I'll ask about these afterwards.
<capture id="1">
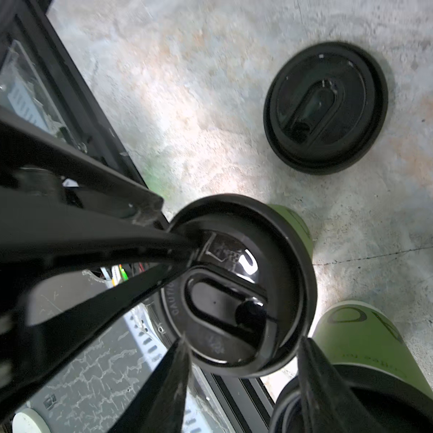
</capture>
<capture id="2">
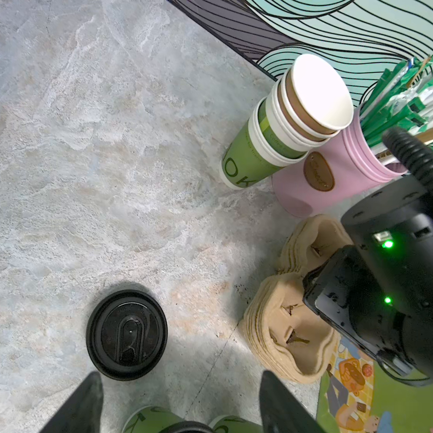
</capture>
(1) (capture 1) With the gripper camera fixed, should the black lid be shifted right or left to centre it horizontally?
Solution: left
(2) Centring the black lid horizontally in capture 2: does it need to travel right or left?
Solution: right
